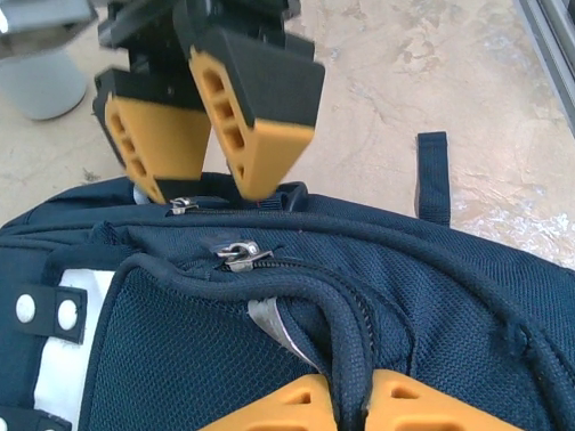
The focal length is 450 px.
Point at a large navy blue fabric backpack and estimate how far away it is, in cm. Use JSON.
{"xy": [142, 319], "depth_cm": 15.5}
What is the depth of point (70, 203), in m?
0.262
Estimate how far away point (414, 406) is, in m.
0.074
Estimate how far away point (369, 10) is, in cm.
49.8
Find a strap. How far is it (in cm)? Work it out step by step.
Location: (434, 186)
Endpoints: (418, 179), (448, 179)
Span in the image = 448 - 418 = 30 px
Physical span ≈ 2.4 cm
Depth = focal length × physical span / span in the image = 450 × 2.4 / 30 = 36.0 cm
